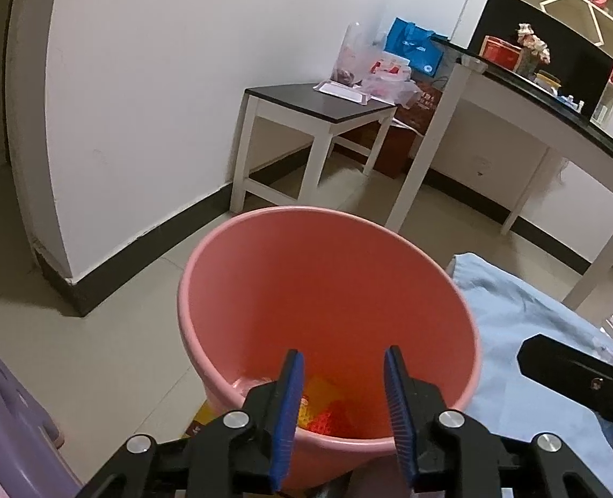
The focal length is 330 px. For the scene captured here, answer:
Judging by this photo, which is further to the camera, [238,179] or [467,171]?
[467,171]

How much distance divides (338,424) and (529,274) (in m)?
1.55

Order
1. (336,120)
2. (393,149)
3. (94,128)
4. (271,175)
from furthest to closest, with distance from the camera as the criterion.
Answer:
(393,149) → (271,175) → (336,120) → (94,128)

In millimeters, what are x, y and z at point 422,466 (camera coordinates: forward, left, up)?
(59, -25, -49)

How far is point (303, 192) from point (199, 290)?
2.684ft

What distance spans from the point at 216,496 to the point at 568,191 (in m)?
2.16

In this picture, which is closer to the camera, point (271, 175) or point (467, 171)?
point (271, 175)

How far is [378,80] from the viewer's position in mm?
1370

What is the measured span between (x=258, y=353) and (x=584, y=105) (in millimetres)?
1737

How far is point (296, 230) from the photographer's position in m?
0.30

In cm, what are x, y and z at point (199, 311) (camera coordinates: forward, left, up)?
(21.5, 7.4, -4.2)

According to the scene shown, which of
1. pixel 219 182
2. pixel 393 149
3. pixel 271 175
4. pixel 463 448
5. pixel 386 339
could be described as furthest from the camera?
pixel 393 149

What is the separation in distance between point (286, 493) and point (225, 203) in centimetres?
97.8

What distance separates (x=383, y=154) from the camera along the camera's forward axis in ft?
5.79

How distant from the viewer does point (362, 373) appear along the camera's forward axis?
33.4 centimetres

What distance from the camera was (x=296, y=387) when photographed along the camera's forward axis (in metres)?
0.10

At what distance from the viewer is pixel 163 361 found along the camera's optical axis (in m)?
0.66

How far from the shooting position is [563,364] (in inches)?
3.57

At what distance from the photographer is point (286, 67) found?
1053mm

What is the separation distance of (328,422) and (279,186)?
118.9cm

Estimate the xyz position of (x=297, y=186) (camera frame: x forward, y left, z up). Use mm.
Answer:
(1464, 42, 281)

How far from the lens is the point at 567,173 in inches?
56.92

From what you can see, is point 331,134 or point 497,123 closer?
point 331,134
